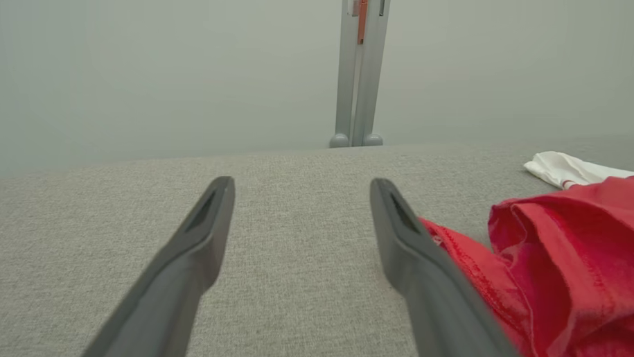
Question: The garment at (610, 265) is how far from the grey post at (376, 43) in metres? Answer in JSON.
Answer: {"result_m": 0.540}

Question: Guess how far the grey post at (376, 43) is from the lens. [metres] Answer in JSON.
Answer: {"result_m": 0.609}

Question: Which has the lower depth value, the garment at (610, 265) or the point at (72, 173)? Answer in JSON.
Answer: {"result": "garment at (610, 265)"}

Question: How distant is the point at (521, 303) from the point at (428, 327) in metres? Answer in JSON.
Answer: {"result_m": 0.127}

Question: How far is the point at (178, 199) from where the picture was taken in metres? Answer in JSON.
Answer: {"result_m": 0.283}

